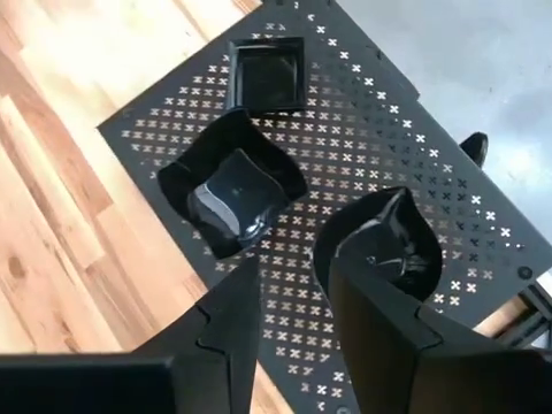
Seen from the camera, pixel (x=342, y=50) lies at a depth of 0.322 meters.
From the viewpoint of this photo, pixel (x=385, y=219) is 0.272 meters away.
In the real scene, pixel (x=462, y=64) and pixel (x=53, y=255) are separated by 1.415 meters, point to point.
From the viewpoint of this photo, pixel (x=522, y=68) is 1.330 meters away.
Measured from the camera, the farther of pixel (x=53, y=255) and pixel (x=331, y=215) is pixel (x=53, y=255).
